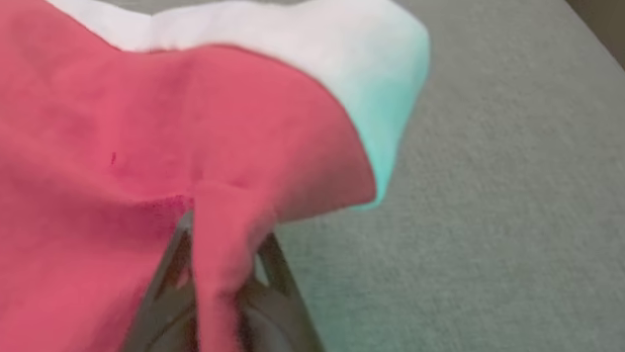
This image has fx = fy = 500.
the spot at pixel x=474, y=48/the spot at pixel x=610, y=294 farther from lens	The spot at pixel x=474, y=48
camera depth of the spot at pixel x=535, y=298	19 centimeters
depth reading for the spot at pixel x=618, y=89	28 centimeters
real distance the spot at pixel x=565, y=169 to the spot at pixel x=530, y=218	4 centimeters
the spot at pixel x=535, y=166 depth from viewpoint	23 centimeters
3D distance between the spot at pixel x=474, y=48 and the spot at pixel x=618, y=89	8 centimeters
